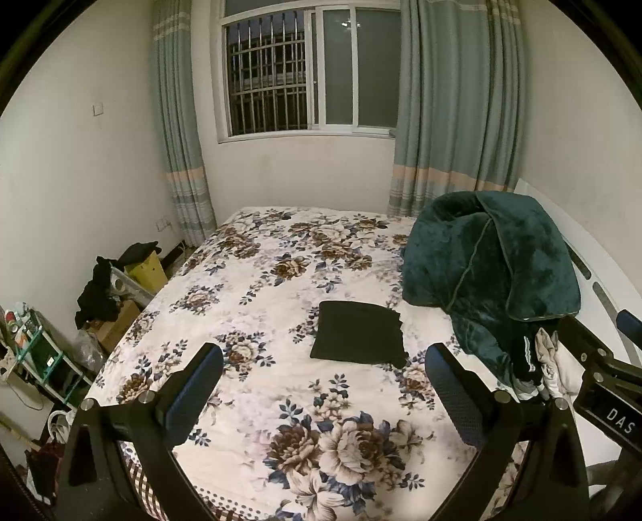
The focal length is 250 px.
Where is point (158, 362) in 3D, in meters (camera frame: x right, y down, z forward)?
(-0.643, 0.351, 0.753)

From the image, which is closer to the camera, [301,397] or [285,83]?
[301,397]

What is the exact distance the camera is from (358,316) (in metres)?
0.963

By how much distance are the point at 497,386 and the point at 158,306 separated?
4.997 ft

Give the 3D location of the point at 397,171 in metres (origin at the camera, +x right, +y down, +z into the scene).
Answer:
(0.516, -0.705, 1.545)

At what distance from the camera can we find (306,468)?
0.521m

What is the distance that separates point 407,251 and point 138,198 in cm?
207.1

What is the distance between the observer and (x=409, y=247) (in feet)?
3.636

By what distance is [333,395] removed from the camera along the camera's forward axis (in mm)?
717

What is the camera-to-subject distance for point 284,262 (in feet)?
4.097

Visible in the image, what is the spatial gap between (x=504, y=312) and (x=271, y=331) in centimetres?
96.5

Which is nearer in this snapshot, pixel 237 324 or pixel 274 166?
pixel 237 324

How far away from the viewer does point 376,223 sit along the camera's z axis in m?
1.548

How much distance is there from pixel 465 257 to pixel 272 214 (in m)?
1.274

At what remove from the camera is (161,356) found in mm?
779

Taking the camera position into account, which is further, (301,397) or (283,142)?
(283,142)

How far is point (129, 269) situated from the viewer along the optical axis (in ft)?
4.725

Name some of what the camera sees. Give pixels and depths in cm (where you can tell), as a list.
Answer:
- shelf (36,353)
- small black garment (358,332): 90.5 cm
- heaped dark green blanket (489,273): 87.6 cm
- floral bedspread (280,289): 110.0 cm
